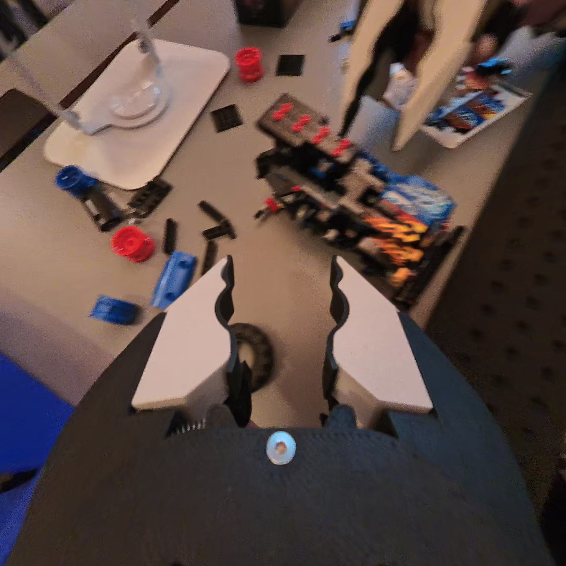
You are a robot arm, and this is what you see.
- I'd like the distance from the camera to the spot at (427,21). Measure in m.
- 0.179m or so.
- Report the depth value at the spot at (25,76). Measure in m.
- Its depth is about 0.219m.
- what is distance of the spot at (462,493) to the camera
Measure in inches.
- I'd say 1.7in.
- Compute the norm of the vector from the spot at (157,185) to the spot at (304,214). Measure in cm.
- That's roughly 17.6cm.
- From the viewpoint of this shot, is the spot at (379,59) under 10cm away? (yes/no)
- no
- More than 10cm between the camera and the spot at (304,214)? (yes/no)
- yes
